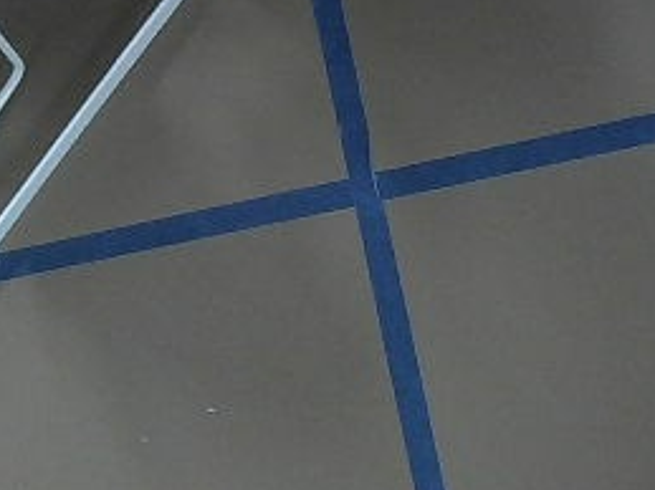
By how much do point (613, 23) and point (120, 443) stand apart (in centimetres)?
21.7

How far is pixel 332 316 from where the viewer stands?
15.77 inches

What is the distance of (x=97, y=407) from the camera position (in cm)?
40.0

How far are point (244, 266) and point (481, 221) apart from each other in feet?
0.266

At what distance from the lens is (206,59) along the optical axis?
40.5 centimetres

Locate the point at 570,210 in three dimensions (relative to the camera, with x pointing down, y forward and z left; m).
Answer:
(-0.011, 0.401, -0.079)

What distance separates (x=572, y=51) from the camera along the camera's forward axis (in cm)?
40.4

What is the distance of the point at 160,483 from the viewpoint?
0.398 m

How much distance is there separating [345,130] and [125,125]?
0.076 metres

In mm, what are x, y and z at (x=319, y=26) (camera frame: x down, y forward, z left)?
(-75, 406, 3)

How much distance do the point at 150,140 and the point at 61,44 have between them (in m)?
0.046

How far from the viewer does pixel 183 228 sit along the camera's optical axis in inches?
15.85

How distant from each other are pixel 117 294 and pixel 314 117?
91 mm

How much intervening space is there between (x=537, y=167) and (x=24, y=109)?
17.7cm

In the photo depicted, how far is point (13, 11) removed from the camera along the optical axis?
0.406 meters

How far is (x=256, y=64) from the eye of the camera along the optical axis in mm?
405

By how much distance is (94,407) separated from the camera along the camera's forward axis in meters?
0.400

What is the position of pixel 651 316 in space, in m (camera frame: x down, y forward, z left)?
(0.024, 0.399, -0.105)
